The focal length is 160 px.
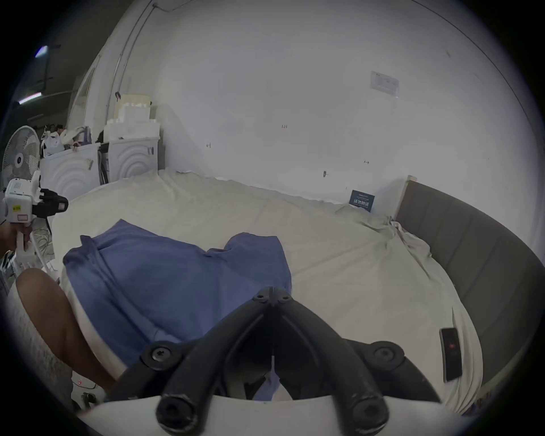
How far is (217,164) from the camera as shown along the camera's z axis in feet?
4.15

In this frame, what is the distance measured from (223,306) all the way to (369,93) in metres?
1.36

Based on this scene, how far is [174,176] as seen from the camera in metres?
1.04

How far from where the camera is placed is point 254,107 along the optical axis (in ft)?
3.34

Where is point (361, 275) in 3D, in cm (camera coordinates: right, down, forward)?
(25.3, 16.2, 39.6)

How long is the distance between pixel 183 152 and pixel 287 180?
1047 millimetres

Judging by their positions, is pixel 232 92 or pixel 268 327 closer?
pixel 268 327

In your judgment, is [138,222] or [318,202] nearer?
[138,222]

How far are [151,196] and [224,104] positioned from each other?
0.93m

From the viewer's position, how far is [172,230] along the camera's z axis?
46.9cm

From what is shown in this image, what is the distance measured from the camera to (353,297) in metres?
0.33

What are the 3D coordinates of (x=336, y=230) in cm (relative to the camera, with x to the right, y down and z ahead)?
(25.9, 4.8, 61.8)

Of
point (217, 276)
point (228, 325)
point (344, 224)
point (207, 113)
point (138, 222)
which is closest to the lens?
point (228, 325)

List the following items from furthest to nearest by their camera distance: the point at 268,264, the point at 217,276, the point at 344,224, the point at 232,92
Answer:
the point at 232,92 → the point at 344,224 → the point at 268,264 → the point at 217,276

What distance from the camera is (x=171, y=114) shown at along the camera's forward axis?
1.21 meters

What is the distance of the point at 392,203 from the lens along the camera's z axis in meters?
0.97

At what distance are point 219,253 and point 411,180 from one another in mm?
1145

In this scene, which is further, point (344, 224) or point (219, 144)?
point (219, 144)

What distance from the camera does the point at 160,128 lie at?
4.266 feet

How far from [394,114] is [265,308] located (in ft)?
4.34

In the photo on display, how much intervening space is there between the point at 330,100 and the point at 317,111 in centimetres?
13.5

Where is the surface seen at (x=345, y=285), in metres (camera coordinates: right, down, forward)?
(0.188, 0.171, 0.364)

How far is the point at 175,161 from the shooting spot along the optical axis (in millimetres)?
1381
